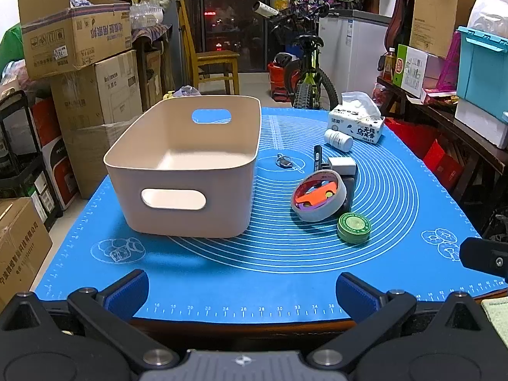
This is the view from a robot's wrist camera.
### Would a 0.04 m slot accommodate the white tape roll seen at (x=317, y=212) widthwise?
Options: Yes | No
No

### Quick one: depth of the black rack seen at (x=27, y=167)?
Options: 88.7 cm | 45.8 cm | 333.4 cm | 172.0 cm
88.7 cm

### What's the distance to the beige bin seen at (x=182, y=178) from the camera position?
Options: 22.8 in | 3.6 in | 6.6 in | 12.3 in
12.3 in

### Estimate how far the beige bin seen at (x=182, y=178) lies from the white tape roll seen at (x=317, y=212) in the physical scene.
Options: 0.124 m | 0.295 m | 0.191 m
0.191 m

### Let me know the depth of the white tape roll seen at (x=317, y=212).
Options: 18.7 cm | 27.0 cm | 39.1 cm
39.1 cm

